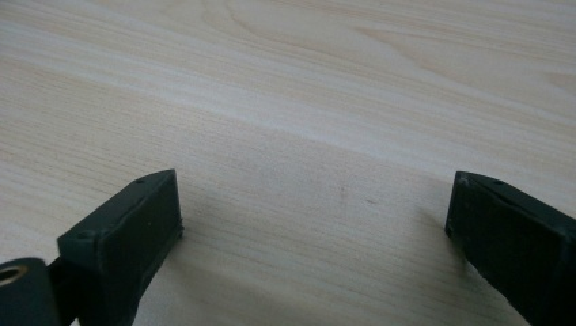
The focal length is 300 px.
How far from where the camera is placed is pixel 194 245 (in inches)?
3.81

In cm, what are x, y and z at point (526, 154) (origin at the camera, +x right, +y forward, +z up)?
(9.3, 11.4, 0.3)

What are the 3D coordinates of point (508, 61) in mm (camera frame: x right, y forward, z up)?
(103, 137, 47)

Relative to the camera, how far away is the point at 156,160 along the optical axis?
4.38 inches

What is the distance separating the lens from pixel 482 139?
0.12 meters

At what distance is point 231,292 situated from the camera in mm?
90

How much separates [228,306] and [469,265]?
7.7 centimetres

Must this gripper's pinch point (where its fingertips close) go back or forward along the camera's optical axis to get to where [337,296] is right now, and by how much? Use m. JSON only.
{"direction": "back", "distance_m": 0.022}

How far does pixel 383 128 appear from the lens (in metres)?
0.12

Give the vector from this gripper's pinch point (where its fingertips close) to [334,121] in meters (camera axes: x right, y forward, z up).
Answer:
(0.010, 0.008, 0.023)

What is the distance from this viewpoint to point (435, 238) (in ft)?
0.32

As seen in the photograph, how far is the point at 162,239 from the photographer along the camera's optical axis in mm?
75

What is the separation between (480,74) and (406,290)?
10.3 centimetres

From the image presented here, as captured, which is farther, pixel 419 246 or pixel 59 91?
pixel 59 91

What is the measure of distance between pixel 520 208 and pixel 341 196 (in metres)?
0.05

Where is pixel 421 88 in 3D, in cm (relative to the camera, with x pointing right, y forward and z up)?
(5.9, 12.9, 3.2)

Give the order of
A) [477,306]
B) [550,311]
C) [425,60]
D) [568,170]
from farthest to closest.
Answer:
[425,60] → [568,170] → [477,306] → [550,311]

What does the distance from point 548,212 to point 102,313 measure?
0.303ft

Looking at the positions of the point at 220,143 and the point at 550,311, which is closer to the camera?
the point at 550,311

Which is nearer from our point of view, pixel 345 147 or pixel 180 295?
pixel 180 295

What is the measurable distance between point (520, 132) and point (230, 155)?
4.60 inches

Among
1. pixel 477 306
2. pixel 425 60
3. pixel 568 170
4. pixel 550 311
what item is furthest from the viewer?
pixel 425 60

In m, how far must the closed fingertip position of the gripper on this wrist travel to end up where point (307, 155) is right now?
0.009

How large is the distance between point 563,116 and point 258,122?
0.416 ft

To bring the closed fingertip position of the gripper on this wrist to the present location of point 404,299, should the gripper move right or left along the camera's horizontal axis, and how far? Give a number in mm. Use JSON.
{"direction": "right", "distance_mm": 27}

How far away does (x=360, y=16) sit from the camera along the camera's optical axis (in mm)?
151

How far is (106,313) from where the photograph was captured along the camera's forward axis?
2.18 inches
